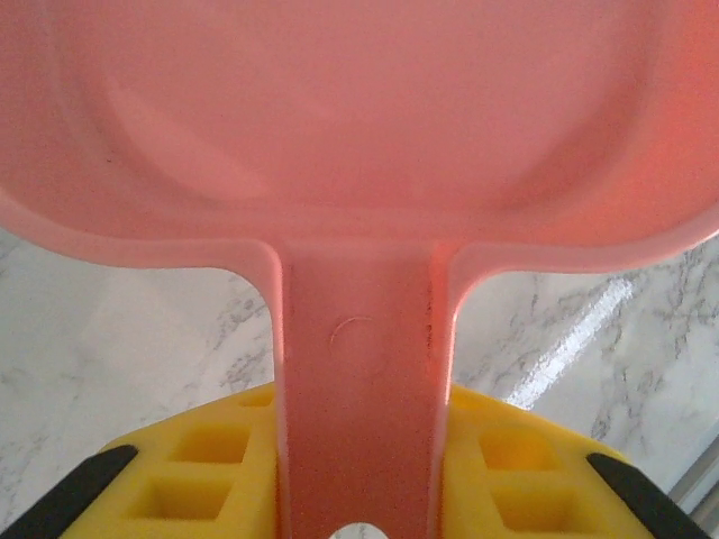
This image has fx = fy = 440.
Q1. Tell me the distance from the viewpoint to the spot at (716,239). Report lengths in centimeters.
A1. The spot at (716,239) sits about 24.9 cm away.

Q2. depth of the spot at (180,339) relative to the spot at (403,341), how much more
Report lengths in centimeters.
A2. The spot at (180,339) is farther by 17.7 cm.

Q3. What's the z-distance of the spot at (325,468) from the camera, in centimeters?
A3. Its depth is about 6.9 cm.

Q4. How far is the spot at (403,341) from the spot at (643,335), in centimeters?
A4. Best guess: 23.9 cm.

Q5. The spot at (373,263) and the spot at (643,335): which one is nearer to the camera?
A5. The spot at (373,263) is in front.

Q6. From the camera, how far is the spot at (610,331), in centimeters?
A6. About 24.5 cm.

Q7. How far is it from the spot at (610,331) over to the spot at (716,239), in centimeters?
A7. Estimated: 8.2 cm.

